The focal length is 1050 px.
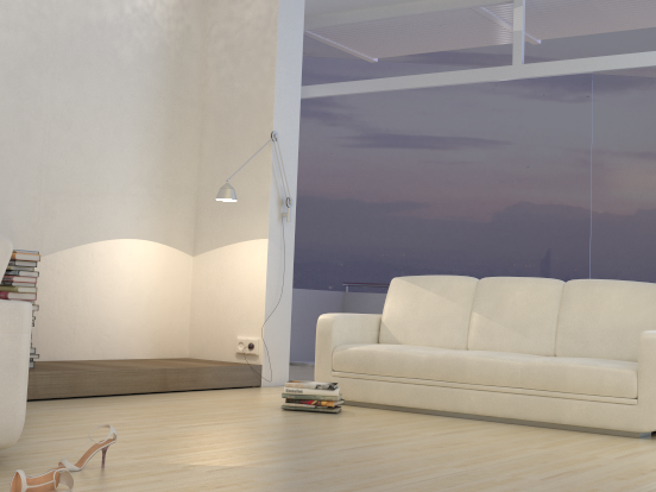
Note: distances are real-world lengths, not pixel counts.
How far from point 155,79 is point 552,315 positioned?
3339 millimetres

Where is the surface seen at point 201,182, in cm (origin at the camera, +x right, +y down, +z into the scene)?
(-99, -50, 818)

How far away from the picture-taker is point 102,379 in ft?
20.9

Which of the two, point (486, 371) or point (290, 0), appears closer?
point (486, 371)

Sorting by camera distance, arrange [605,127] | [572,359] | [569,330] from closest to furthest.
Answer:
[572,359]
[569,330]
[605,127]

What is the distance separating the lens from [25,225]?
22.1 feet

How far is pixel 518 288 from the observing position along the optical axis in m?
6.85

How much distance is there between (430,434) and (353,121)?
30.9 feet

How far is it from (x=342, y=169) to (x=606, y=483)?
10.4m

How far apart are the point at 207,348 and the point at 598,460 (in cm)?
387

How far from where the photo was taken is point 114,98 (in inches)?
292

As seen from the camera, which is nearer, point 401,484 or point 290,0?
point 401,484

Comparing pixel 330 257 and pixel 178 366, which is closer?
pixel 178 366

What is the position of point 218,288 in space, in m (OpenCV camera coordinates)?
(-0.84, 0.32, 8.02)

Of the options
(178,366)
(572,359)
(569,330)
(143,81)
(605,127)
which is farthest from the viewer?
(605,127)

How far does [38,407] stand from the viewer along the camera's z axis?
563 cm

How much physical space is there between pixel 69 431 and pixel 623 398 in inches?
116

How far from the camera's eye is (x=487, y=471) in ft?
14.0

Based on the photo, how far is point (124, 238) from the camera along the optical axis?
7.51 meters

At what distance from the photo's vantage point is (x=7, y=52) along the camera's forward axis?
21.6 feet

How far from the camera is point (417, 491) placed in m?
3.70

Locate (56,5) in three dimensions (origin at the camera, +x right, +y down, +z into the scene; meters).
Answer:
(-1.83, -1.62, 6.92)

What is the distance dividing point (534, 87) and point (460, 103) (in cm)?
107
